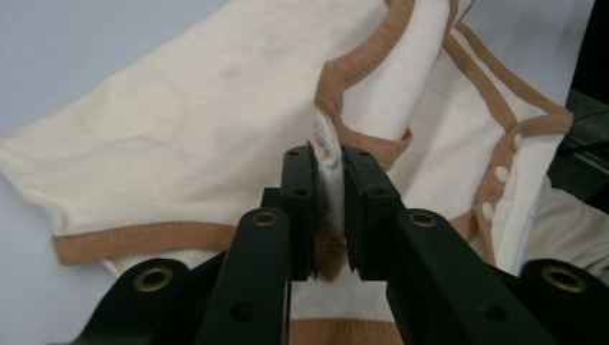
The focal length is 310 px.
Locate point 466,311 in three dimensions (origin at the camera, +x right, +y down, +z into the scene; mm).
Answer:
(25, 21, 47)

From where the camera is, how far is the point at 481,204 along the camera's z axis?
154mm

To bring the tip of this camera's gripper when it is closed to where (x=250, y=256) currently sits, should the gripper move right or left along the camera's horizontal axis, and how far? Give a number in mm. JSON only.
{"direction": "left", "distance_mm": 20}

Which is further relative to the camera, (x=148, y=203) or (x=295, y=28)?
(x=295, y=28)

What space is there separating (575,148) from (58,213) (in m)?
1.359

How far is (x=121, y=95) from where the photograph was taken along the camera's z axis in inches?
6.76

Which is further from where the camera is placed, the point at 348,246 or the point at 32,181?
the point at 32,181

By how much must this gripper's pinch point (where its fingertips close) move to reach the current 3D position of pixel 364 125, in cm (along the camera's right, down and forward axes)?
(1.3, -2.0, 1.0)

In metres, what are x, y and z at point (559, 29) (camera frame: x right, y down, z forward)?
(0.216, -0.122, 0.263)

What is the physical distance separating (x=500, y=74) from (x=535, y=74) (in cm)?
3.4

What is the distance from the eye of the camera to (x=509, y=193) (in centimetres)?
16.5

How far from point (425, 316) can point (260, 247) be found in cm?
3.8

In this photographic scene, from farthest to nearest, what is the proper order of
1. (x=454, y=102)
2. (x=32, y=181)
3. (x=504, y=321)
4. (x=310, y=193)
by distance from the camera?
(x=454, y=102), (x=32, y=181), (x=310, y=193), (x=504, y=321)

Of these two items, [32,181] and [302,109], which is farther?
[302,109]

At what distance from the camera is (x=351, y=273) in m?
0.139

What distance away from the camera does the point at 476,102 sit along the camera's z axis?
199 mm

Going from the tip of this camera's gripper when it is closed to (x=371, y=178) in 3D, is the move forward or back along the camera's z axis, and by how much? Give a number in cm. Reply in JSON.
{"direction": "back", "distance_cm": 2.6}

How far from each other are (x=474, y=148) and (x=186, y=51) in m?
0.181

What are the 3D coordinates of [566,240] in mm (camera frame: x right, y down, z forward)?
(224, 58, 264)

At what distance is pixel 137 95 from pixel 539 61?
28.3 centimetres

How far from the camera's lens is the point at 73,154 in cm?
15.0

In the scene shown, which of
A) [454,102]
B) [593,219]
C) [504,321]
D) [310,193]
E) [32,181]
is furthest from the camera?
[593,219]

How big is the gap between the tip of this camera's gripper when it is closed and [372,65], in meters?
0.052

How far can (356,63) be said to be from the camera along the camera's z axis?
0.405ft

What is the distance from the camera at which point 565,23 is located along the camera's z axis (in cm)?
26.8

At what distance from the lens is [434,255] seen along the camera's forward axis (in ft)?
0.197

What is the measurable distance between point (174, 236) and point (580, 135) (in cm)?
138.4
